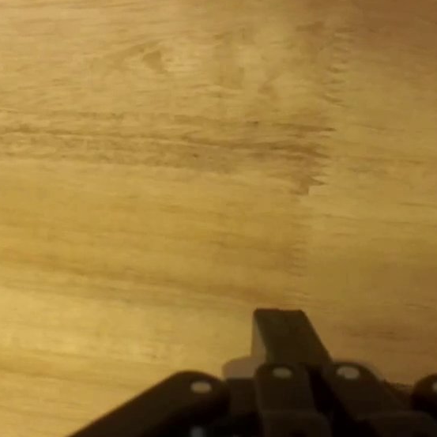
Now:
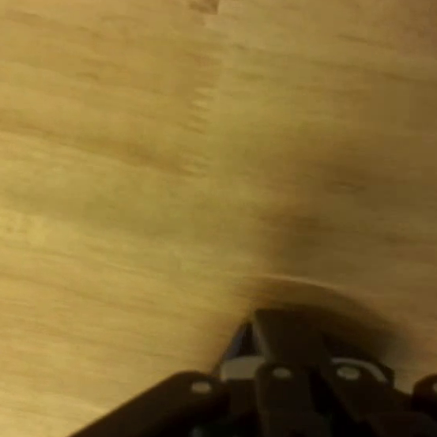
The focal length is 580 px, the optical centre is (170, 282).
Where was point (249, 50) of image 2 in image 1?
[333, 217]
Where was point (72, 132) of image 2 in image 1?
[203, 282]
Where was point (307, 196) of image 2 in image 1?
[386, 315]
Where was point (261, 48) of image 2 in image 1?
[343, 215]
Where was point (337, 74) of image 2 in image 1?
[400, 228]
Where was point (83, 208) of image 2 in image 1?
[212, 336]
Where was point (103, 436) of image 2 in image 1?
on the gripper
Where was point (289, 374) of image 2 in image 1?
on the gripper
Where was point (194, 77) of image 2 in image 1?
[294, 238]
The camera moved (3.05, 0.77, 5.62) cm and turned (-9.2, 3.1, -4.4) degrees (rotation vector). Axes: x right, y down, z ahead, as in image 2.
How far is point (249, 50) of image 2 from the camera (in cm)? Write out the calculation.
Match in image 1: (333, 217)
Lens distortion: small
With the camera's turn undone = (333, 217) rotated by (9.2, -3.1, 4.4) degrees = (312, 134)
Shift in y = 134 - 50 = 84 px
Pixels from centre = 134 - 282 = -148 px
Depth = (focal length · move down - pixels from centre · move ahead) / shift = (580 · 0.77 - (-148) · 5.62) / 84 = (446.6 - (-831.76)) / 84 = 1278.36 / 84 = 15.2 cm
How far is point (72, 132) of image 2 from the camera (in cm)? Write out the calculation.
Match in image 1: (203, 282)
Lens distortion: small
With the camera's turn undone = (203, 282) rotated by (9.2, -3.1, 4.4) degrees = (175, 190)
Shift in x = 175 - 72 = 103 px
Pixels from centre = 175 - 170 = 5 px
Depth = (focal length · move right - pixels from centre · move ahead) / shift = (580 · 3.05 - 5 · 5.62) / 103 = (1769 - 28.1) / 103 = 1740.9 / 103 = 16.9 cm
